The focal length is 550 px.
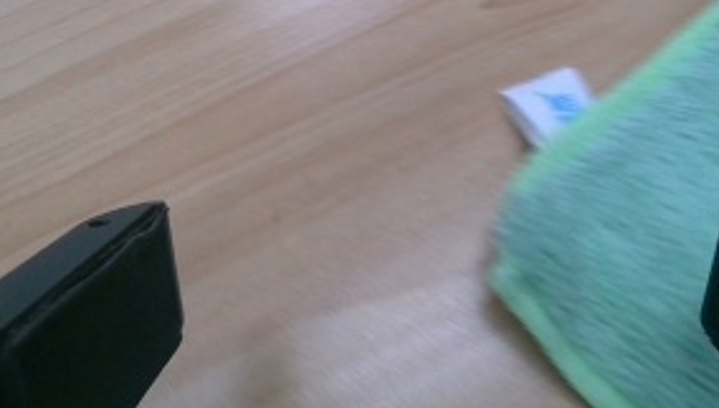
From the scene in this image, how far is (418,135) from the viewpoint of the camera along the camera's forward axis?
0.139 m

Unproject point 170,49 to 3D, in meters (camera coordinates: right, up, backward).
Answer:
(-0.053, 0.044, -0.163)

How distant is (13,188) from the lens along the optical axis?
0.146m

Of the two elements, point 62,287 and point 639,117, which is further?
point 639,117

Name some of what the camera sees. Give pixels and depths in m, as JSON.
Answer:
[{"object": "small white label", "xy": [548, 105], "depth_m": 0.139}]

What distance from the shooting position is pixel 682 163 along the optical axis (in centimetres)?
12.6

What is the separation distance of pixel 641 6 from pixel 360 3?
80 millimetres

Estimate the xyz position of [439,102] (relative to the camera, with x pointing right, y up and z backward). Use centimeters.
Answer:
(2.1, 2.6, -14.3)

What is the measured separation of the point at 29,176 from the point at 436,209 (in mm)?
105

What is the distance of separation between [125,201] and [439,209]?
7.8cm

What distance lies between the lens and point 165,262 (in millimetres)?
84

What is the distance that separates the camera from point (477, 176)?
132mm

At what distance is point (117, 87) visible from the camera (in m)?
0.158

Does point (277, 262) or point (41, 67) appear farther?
point (41, 67)

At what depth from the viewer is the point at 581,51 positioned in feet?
0.477

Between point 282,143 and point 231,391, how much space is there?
0.203ft

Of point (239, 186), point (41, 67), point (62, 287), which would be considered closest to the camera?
point (62, 287)

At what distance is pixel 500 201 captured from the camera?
128 mm
